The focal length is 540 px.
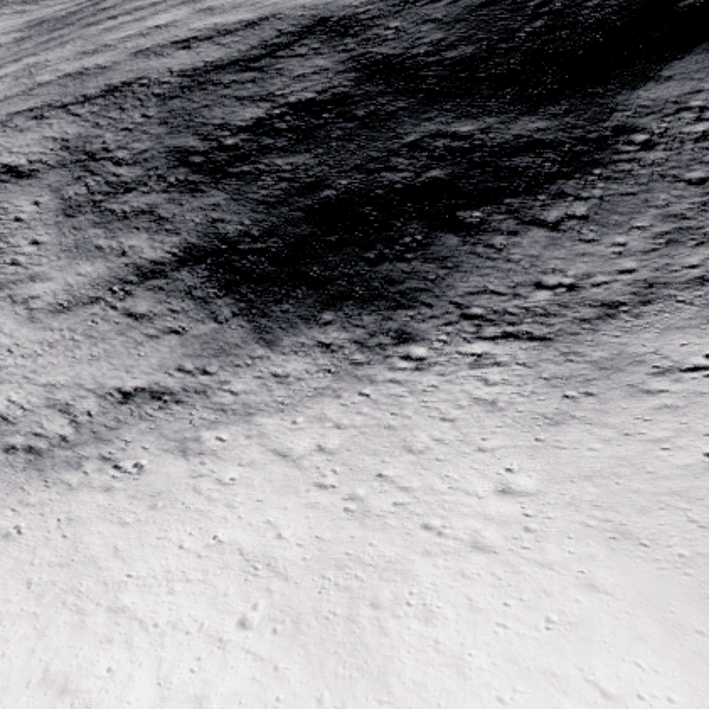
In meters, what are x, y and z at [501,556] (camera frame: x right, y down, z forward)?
(5.05, 6.93, 18.53)

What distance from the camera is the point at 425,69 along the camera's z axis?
5397cm

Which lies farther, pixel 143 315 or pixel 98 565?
pixel 143 315

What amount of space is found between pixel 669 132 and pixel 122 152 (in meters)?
51.7

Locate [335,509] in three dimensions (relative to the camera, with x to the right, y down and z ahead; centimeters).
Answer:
(-78, 661, 2311)

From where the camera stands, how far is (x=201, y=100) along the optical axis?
208 feet

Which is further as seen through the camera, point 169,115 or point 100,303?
point 169,115

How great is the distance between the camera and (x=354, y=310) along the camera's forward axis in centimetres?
3680

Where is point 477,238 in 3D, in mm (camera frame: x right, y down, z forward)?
(8530, -8072, 37166)

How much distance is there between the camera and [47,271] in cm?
4421

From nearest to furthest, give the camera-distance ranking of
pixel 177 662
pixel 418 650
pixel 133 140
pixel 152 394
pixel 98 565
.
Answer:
pixel 418 650, pixel 177 662, pixel 98 565, pixel 152 394, pixel 133 140

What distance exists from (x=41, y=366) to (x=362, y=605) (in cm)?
2865

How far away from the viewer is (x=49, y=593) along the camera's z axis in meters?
22.2

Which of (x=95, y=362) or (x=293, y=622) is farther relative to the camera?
(x=95, y=362)

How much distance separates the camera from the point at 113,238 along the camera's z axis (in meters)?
46.9

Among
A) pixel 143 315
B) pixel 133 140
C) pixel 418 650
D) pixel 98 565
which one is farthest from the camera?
pixel 133 140

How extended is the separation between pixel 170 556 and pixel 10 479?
40.9ft

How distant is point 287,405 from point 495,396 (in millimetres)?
11968

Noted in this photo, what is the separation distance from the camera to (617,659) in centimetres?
1410

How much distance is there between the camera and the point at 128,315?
130ft

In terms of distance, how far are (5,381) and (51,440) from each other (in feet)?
22.6

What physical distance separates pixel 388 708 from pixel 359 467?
11.9m

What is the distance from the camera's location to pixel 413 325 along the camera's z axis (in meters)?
34.0
